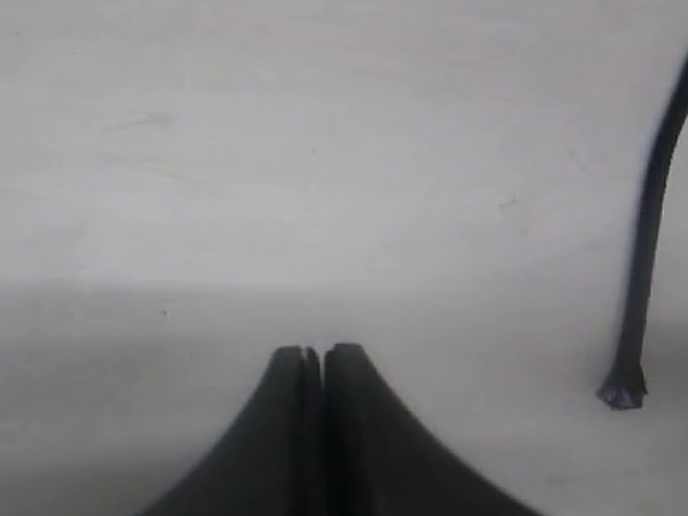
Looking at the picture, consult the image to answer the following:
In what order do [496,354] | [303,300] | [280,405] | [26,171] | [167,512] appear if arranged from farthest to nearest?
[496,354], [303,300], [26,171], [280,405], [167,512]

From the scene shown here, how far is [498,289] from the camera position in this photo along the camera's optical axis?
270mm

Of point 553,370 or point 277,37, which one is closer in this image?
point 277,37

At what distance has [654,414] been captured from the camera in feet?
0.946

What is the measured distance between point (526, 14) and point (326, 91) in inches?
3.50

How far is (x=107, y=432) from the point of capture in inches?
8.92

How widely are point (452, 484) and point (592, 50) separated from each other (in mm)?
253

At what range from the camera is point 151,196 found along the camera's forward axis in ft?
0.766

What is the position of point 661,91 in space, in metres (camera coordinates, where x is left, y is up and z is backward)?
(-0.130, 0.068, -0.294)

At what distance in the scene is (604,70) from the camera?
28.7cm

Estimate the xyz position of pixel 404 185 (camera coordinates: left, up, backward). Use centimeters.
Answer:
(-2.2, 2.7, -26.1)

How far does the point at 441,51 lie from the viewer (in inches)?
10.50

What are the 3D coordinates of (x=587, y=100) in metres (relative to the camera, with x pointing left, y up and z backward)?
(-0.097, 0.063, -0.284)

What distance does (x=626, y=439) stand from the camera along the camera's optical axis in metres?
0.284

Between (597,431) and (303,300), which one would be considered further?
(597,431)

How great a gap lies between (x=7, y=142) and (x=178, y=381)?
95 millimetres

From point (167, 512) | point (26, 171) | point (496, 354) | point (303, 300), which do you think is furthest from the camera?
point (496, 354)

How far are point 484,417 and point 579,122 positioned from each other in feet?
0.399

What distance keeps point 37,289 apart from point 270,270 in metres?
0.076

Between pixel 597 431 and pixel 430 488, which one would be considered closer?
pixel 430 488

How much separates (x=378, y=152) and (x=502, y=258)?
63 mm

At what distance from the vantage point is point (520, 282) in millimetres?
273

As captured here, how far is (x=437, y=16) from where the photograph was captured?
267 mm
